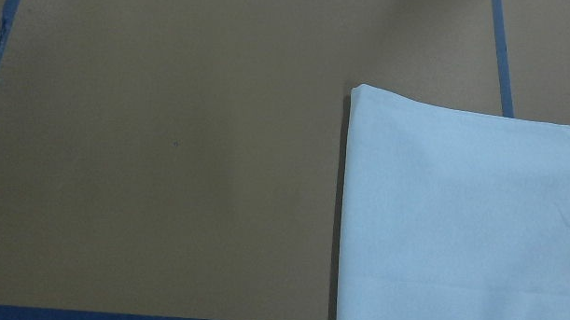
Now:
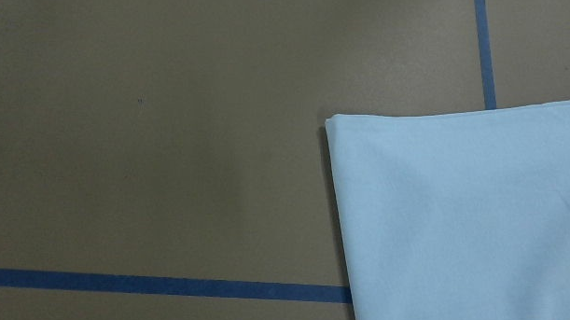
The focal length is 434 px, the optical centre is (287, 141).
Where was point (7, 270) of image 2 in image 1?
[50, 309]
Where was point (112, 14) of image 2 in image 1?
[150, 59]
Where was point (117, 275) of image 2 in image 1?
[153, 316]
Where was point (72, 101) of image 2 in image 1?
[112, 143]
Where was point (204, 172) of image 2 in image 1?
[237, 214]
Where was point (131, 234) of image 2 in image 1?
[167, 276]
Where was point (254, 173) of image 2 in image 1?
[285, 216]
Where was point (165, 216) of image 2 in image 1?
[200, 259]
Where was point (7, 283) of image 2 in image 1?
out of view
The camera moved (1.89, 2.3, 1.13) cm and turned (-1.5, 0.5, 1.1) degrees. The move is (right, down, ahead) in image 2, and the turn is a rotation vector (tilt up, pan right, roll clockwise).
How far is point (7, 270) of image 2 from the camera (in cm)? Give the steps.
In image 1: (50, 309)
Lens distortion: small
Corrected for the turn = (50, 309) rotated by (1.5, -0.5, -1.1) degrees = (51, 301)
Disparity in x = 51 - 7 = 44 px
Pixels from centre = 51 - 287 = -236 px
Depth = (focal length × move right - pixels from centre × move ahead) / disparity = (434 × 1.89 - (-236) × 1.13) / 44 = (820.26 - (-266.68)) / 44 = 1086.94 / 44 = 24.7 cm
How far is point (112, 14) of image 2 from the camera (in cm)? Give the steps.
In image 1: (150, 59)
Lens distortion: small
Corrected for the turn = (150, 59) rotated by (1.5, -0.5, -1.1) degrees = (143, 50)
Disparity in y = 50 - 14 = 36 px
Pixels from centre = 50 - 141 = -91 px
Depth = (focal length × move down - pixels from centre × move ahead) / disparity = (434 × 2.3 - (-91) × 1.13) / 36 = (998.2 - (-102.83)) / 36 = 1101.03 / 36 = 30.6 cm
